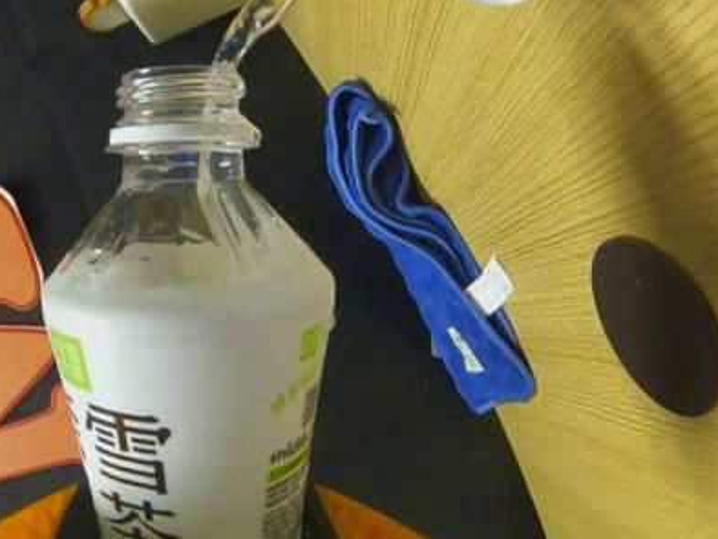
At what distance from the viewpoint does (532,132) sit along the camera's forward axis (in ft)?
0.883

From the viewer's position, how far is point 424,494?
59.7cm

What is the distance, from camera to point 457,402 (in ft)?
2.024

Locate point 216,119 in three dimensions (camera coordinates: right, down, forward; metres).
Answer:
(-0.024, -0.030, 0.098)

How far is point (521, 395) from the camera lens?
0.473 m

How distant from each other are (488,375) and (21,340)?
0.467 metres

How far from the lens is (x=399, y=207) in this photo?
0.489 m

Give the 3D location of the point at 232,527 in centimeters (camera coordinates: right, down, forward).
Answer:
(-2.1, 5.5, 9.8)

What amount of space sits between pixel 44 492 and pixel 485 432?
485mm

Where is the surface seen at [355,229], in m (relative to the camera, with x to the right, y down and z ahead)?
(-0.003, -0.048, 0.621)

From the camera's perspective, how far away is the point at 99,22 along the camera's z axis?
1.627 ft

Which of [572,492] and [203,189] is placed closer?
[203,189]

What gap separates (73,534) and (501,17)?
0.852 feet

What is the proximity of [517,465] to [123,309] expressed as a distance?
0.637 meters

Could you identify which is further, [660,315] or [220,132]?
[660,315]

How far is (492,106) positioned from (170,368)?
0.846 feet

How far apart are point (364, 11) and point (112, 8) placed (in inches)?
10.86

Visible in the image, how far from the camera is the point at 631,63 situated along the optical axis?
0.172 metres

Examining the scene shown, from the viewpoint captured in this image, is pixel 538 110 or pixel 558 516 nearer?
pixel 538 110

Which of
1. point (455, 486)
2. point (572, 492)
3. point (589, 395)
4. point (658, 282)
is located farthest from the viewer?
point (455, 486)

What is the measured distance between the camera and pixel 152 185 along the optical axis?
97 millimetres

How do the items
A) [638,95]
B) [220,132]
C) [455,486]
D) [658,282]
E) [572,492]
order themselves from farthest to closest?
[455,486] → [572,492] → [658,282] → [638,95] → [220,132]

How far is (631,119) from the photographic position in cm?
19.1
